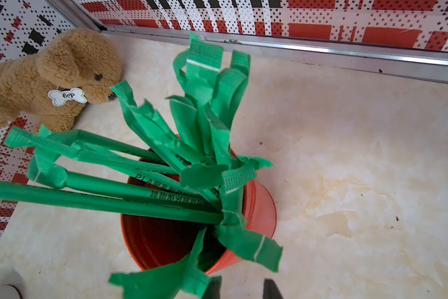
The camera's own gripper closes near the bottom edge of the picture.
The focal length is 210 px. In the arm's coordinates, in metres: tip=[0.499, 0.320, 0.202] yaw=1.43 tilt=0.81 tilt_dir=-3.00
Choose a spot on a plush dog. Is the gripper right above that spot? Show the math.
Plush dog: pixel (49, 75)
Spot straight below the gripper: (279, 265)
Gap right in the image ~ -0.314 m
Gap up in the image ~ 0.248 m
Image right, in the arm's axes = (cos(yaw), sin(yaw)) = (cos(1.43), sin(1.43)) = (0.140, 0.990)
Image up, in the arm's axes = (-sin(yaw), cos(yaw)) = (-0.990, 0.140)
Move = gap right * image right + gap up * image up = -0.314 * (0.140, 0.990) + 0.248 * (-0.990, 0.140) = (-0.289, -0.276) m
Target = tip + move = (0.499, 0.320) + (-0.289, -0.276) = (0.210, 0.044) m
Length of the move = sqrt((-0.289)**2 + (-0.276)**2) = 0.400 m
Lined up (within 0.02 m)? 0.400 >= 0.02, so no
